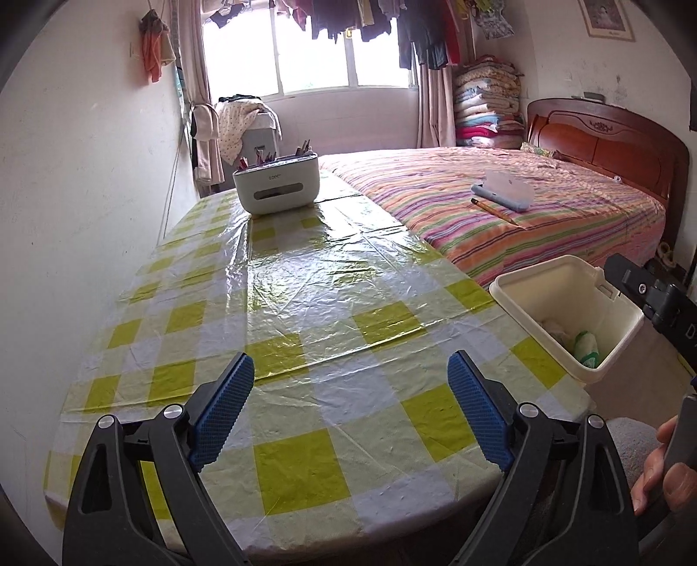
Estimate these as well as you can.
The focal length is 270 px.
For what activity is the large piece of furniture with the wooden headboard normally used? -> Sleeping
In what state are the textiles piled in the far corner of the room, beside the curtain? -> Folded
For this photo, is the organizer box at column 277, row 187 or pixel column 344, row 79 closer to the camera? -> the organizer box at column 277, row 187
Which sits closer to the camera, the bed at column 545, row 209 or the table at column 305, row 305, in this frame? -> the table
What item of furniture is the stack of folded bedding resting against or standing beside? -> The bed
